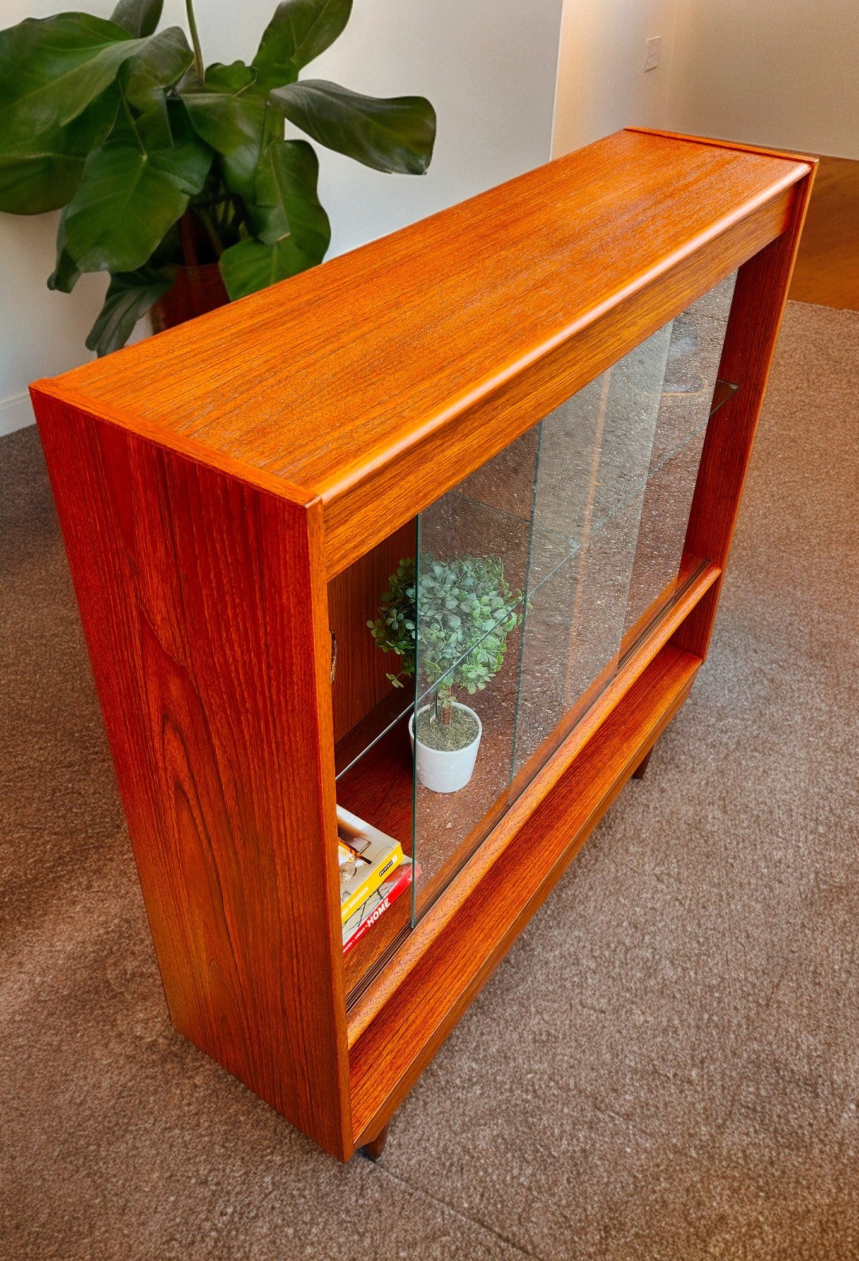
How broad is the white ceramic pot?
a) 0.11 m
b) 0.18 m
a
